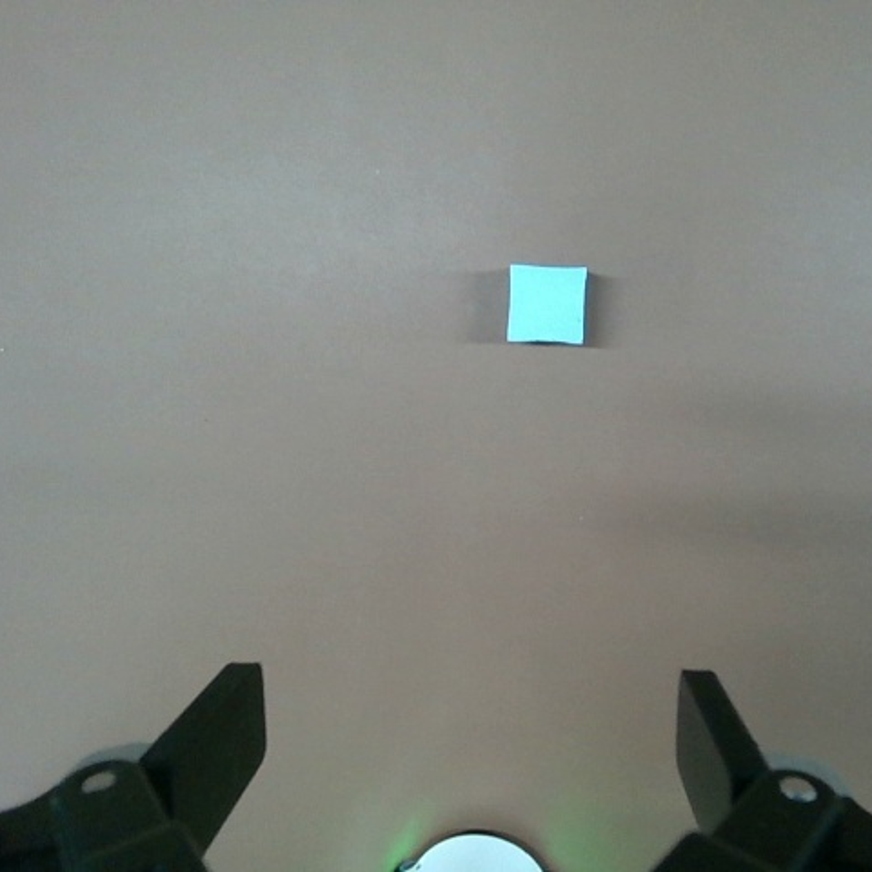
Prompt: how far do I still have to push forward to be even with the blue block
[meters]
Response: 0.395

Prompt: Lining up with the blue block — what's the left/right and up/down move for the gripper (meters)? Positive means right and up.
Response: (0.035, 0.135)

